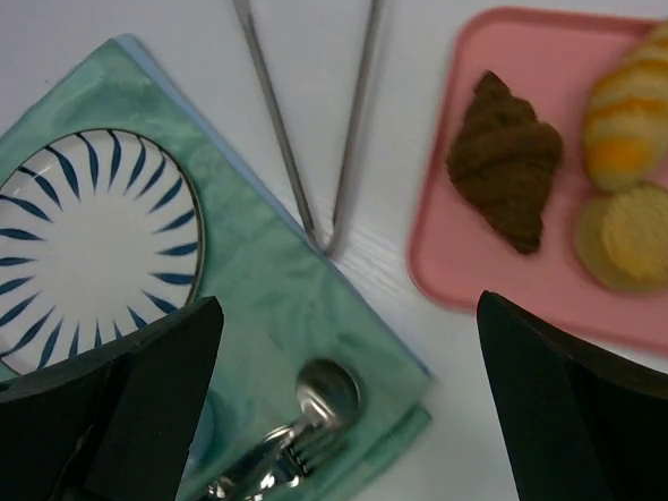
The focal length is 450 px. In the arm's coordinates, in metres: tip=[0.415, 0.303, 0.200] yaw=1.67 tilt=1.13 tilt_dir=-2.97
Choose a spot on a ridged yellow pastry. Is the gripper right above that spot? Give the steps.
Ridged yellow pastry: pixel (640, 108)
Where the gripper would land: (399, 331)
Error right in the image ≈ 0.144 m
Error up in the image ≈ 0.113 m
Image right, in the arm's axes = (cos(yaw), sin(yaw)) = (cos(1.67), sin(1.67)) = (-0.099, 0.995)
Image up, in the arm's axes = (-sin(yaw), cos(yaw)) = (-0.995, -0.099)
Move = error right × image right + error up × image up = 0.144 × (-0.099, 0.995) + 0.113 × (-0.995, -0.099) = (-0.127, 0.132) m
New position = tip + move = (0.415, 0.303) + (-0.127, 0.132) = (0.288, 0.435) m
Distance to move = √((-0.127)² + 0.132²) = 0.183 m
Lined up (within 0.02 m)? 0.183 ≥ 0.02, so no
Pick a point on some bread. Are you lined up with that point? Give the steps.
Bread: pixel (635, 235)
Where the gripper would land: (399, 331)
Error right in the image ≈ 0.140 m
Error up in the image ≈ 0.047 m
Image right, in the arm's axes = (cos(yaw), sin(yaw)) = (cos(1.67), sin(1.67)) = (-0.099, 0.995)
Image up, in the arm's axes = (-sin(yaw), cos(yaw)) = (-0.995, -0.099)
Move = error right × image right + error up × image up = 0.140 × (-0.099, 0.995) + 0.047 × (-0.995, -0.099) = (-0.061, 0.135) m
New position = tip + move = (0.415, 0.303) + (-0.061, 0.135) = (0.354, 0.438) m
Distance to move = √((-0.061)² + 0.135²) = 0.148 m
Lined up (within 0.02 m)? 0.148 ≥ 0.02, so no
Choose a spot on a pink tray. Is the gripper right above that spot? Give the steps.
Pink tray: pixel (549, 54)
Where the gripper would land: (399, 331)
Error right in the image ≈ 0.116 m
Error up in the image ≈ 0.190 m
Image right, in the arm's axes = (cos(yaw), sin(yaw)) = (cos(1.67), sin(1.67)) = (-0.099, 0.995)
Image up, in the arm's axes = (-sin(yaw), cos(yaw)) = (-0.995, -0.099)
Move = error right × image right + error up × image up = 0.116 × (-0.099, 0.995) + 0.190 × (-0.995, -0.099) = (-0.201, 0.097) m
New position = tip + move = (0.415, 0.303) + (-0.201, 0.097) = (0.214, 0.400) m
Distance to move = √((-0.201)² + 0.097²) = 0.223 m
Lined up (within 0.02 m)? 0.223 ≥ 0.02, so no
